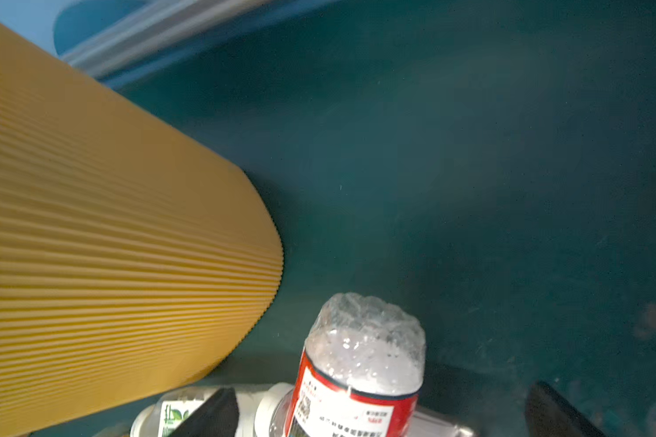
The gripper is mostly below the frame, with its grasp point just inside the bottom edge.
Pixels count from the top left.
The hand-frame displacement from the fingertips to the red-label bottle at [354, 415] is one centimetre to the left, three centimetres down and two centimetres forward.
